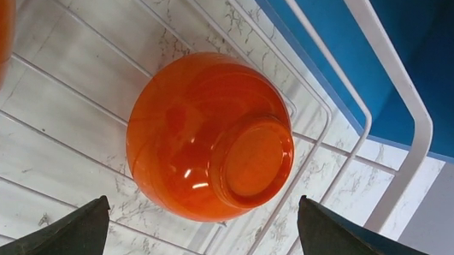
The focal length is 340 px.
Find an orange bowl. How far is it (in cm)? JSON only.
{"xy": [210, 142], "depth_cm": 17.1}
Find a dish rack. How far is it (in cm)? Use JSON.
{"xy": [41, 151], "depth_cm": 20.1}
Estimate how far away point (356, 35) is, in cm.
29.6
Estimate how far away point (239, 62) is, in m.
0.196
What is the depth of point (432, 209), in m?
0.541
